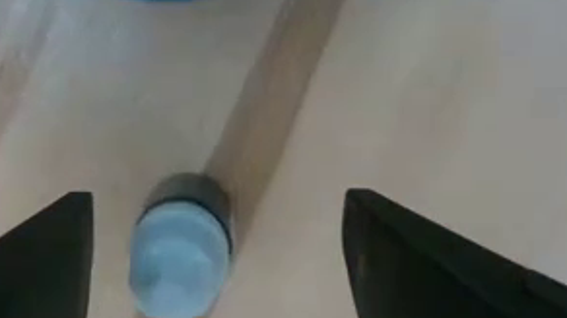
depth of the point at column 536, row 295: 7.4 cm
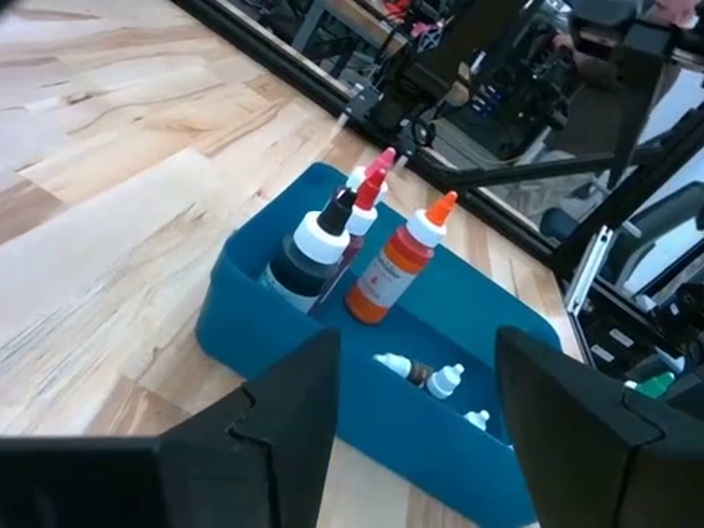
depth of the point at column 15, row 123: 33.1 cm
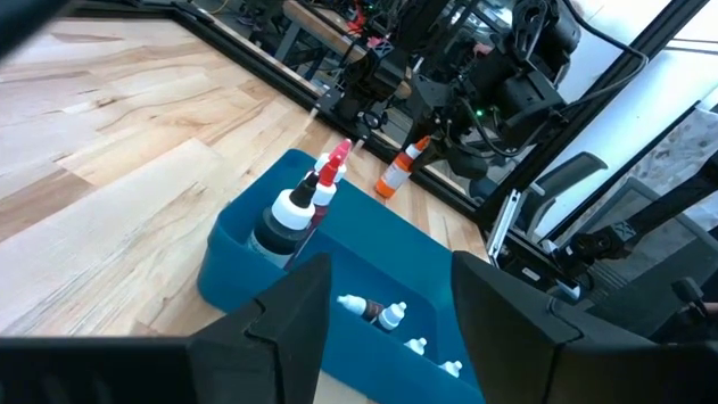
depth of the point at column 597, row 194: 261.3 cm
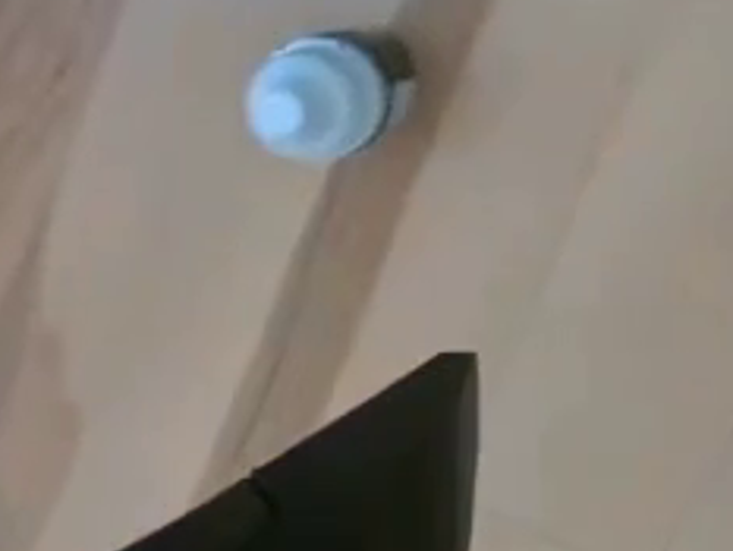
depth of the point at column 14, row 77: 19.6 cm
